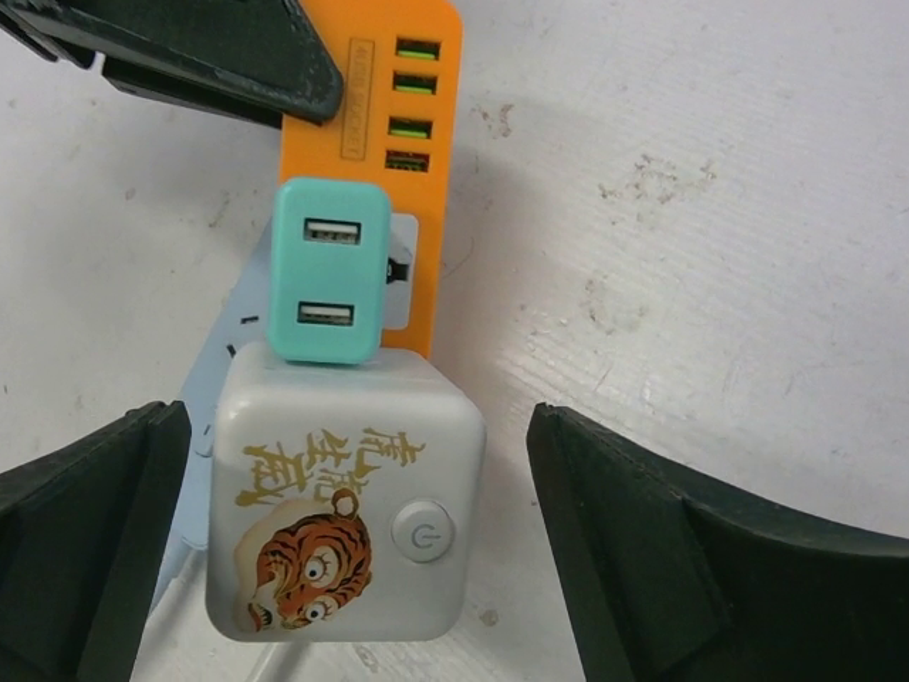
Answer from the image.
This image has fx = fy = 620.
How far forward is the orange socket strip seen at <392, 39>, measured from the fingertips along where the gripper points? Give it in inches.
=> 3.6 inches
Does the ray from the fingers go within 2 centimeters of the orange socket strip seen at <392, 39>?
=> no
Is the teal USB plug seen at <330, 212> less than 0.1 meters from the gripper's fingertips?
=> yes
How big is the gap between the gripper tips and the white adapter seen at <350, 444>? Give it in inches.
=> 1.0 inches
